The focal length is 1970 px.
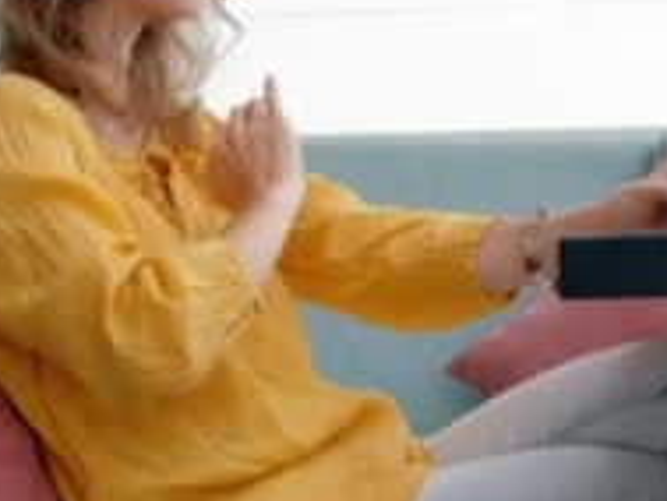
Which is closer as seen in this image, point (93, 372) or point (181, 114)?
point (93, 372)

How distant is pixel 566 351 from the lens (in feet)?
8.35

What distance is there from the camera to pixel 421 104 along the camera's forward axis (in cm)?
369

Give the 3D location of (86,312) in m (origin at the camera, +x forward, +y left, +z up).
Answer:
(1.56, 0.19, -0.05)

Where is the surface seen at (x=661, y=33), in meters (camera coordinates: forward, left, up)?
(3.59, -0.60, 0.39)

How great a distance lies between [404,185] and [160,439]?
127 cm

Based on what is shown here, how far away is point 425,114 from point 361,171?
0.80 m

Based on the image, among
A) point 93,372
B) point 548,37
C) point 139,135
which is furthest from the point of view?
point 548,37

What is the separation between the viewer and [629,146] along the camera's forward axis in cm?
288

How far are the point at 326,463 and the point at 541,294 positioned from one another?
101 centimetres

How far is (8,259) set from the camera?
160 centimetres

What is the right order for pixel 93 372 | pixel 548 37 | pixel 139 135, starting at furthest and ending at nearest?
pixel 548 37
pixel 139 135
pixel 93 372

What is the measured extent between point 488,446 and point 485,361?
711mm

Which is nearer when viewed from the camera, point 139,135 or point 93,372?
point 93,372

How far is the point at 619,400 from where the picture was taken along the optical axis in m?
1.80

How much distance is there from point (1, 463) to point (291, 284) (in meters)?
0.56

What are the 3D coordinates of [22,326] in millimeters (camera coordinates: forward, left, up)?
(1599, 251, -62)

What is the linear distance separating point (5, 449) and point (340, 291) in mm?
550

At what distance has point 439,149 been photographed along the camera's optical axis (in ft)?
9.54

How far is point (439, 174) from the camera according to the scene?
2.88 metres

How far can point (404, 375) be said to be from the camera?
2.77m

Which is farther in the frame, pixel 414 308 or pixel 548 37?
pixel 548 37

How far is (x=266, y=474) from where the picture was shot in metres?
1.69
